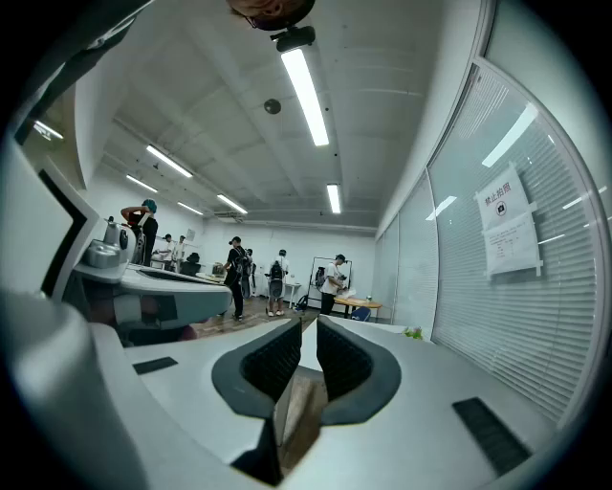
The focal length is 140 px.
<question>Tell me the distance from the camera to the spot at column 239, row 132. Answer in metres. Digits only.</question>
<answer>2.49</answer>
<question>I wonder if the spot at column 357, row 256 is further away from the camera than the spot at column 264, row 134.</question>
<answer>yes</answer>
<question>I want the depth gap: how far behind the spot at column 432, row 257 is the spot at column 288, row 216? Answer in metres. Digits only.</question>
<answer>4.27</answer>
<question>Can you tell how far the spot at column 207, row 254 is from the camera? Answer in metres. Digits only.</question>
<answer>6.31</answer>
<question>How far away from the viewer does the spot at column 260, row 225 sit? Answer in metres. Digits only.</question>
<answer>5.90</answer>
